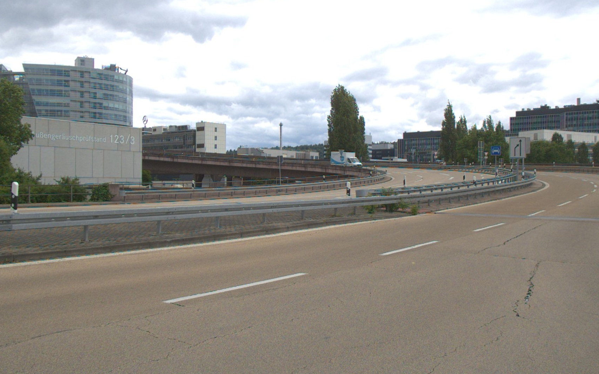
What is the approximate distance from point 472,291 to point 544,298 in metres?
0.95

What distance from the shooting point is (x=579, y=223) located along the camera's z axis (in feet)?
61.7

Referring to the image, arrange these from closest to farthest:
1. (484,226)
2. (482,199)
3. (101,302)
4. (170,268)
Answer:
(101,302), (170,268), (484,226), (482,199)

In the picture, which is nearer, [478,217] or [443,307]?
[443,307]

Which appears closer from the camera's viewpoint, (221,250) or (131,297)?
(131,297)

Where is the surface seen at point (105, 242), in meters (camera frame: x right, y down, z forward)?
(-4.06, 1.12, 11.83)

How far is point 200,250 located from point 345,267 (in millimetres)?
3433

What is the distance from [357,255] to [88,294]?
5798 millimetres

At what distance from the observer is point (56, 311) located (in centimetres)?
627

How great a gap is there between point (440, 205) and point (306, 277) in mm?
18641

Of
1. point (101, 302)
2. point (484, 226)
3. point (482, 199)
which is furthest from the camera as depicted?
point (482, 199)

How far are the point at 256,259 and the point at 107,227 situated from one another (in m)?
6.04

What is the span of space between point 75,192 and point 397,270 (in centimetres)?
2907

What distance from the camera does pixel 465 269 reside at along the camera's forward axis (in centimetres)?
1012

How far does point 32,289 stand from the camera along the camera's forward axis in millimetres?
7471

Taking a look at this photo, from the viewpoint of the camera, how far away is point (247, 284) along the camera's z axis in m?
8.29

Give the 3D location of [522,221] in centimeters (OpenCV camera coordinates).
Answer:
(762, 114, 1943)

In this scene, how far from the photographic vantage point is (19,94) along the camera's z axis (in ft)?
195

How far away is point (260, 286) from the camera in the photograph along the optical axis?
26.8 ft

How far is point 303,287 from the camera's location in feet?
26.8

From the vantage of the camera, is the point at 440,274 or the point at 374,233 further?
the point at 374,233

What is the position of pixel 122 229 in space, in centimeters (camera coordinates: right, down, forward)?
(-460, 106, 1469)

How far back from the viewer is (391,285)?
27.7ft
